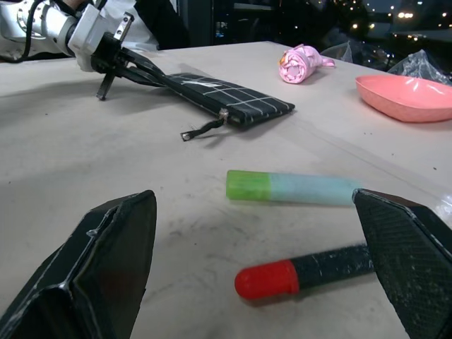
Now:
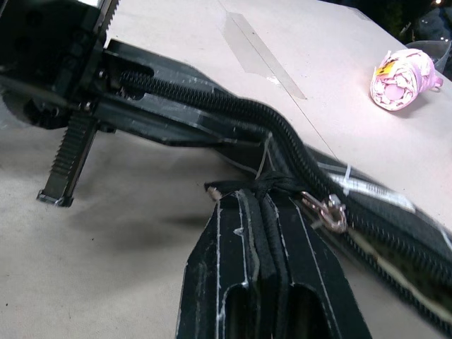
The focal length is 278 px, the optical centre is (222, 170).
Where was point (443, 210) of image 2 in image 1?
[335, 116]
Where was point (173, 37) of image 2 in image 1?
hidden
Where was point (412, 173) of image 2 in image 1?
[314, 106]
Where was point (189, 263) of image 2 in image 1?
on the gripper
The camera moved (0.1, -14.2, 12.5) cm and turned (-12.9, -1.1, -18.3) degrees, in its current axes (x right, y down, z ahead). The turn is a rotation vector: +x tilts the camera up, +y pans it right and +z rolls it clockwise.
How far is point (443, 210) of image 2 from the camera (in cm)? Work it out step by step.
Same point in image 1: (335, 116)
Lens distortion: small
Without the rotation = (335, 116) rotated by (12.9, 1.1, 18.3) degrees = (370, 90)
Disparity in y = 90 − 210 = -120 px
Pixels from centre = 90 − 170 = -80 px
Depth = (focal length × move down − pixels from centre × move ahead) / disparity = (278 × (-14.2) − (-80) × 12.5) / (-120) = (-3947.6 − (-1000)) / (-120) = -2947.6 / (-120) = 24.6 cm
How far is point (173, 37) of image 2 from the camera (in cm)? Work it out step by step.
Same point in image 1: hidden, so can't triangulate
Depth ≈ 30.7 cm
